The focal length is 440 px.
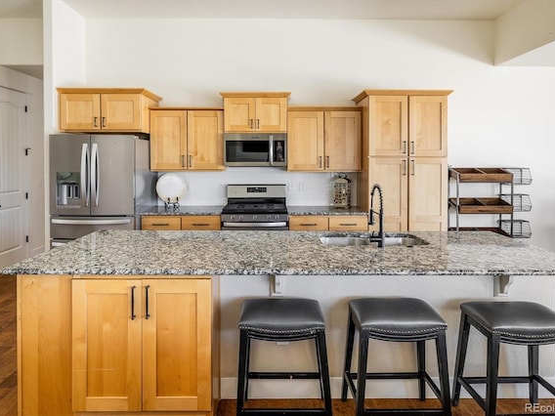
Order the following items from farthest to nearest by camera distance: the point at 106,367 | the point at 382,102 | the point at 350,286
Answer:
the point at 382,102 → the point at 350,286 → the point at 106,367

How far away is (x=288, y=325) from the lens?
195 centimetres

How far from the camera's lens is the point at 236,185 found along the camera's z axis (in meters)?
5.02

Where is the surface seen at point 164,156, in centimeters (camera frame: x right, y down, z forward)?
(-118, -54, 463)

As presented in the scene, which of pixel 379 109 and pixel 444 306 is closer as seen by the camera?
pixel 444 306

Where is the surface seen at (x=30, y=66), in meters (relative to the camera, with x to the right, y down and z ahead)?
(-2.89, -1.65, 5.16)

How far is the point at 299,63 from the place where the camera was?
197 inches

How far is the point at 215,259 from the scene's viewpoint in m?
2.08

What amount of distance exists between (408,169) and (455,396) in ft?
8.23

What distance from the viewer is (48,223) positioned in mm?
4338

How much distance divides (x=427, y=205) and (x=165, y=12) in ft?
11.3

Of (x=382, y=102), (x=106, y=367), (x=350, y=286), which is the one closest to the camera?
(x=106, y=367)

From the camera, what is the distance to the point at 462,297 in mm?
2377

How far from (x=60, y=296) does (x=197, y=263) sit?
652 mm

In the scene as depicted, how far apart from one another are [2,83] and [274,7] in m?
3.31

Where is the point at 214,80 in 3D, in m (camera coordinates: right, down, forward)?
(-0.71, -1.44, 4.99)

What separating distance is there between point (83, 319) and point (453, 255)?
180cm

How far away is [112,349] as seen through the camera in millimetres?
1997

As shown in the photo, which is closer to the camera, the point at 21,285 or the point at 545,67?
the point at 21,285

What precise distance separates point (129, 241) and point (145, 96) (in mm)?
2333

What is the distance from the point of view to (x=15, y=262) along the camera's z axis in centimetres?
556

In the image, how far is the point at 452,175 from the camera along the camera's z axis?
4797mm

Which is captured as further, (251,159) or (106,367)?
(251,159)
